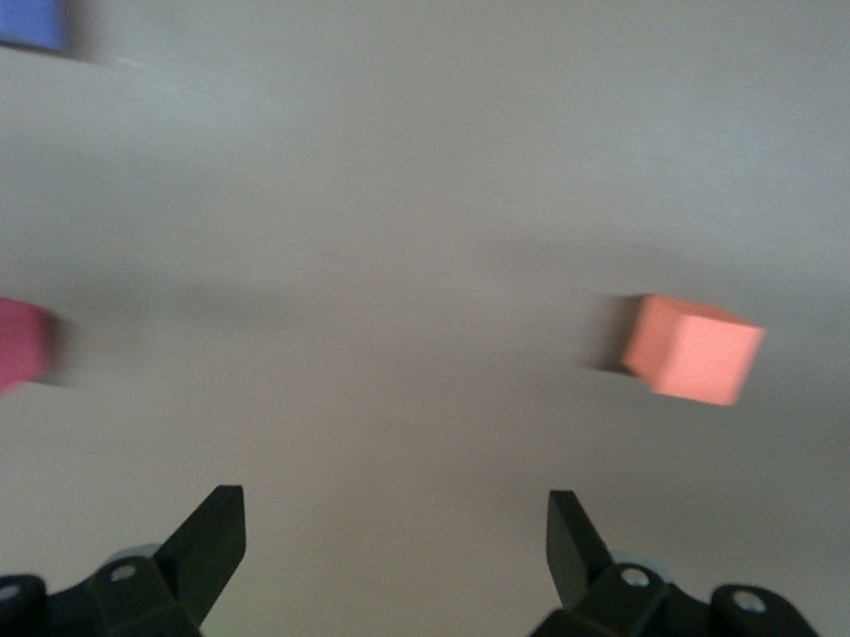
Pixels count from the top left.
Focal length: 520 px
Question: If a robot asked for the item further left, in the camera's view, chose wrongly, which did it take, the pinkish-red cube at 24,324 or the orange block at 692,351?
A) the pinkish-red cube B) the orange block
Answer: B)

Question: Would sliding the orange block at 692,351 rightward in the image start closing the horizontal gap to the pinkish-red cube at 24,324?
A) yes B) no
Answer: B)

